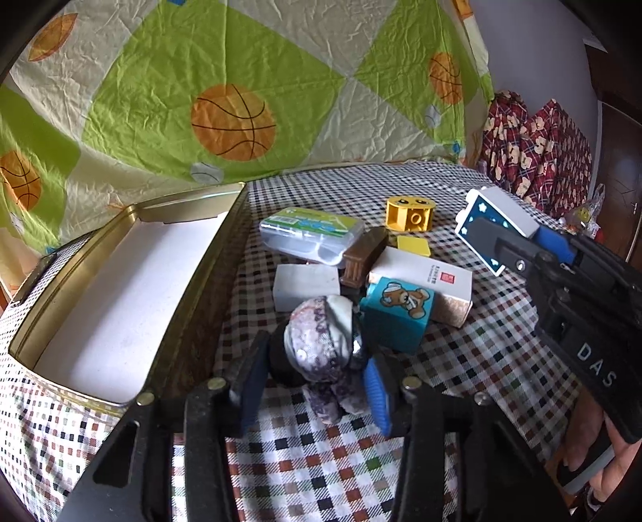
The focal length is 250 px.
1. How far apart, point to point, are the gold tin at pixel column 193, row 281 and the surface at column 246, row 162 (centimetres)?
36.8 cm.
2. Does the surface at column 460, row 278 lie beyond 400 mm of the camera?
No.
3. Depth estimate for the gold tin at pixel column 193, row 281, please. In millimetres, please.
129 mm.
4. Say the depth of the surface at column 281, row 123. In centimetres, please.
39.3 cm.
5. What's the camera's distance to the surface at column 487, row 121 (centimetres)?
54.0 cm.
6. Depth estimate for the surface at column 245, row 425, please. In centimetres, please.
6.7 cm.
